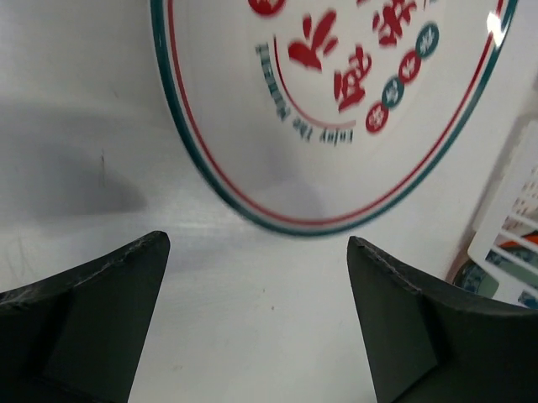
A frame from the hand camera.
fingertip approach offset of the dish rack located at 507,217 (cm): 12
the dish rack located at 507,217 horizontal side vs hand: right
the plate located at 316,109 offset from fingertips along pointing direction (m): 0.07
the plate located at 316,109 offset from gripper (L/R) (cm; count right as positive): 3
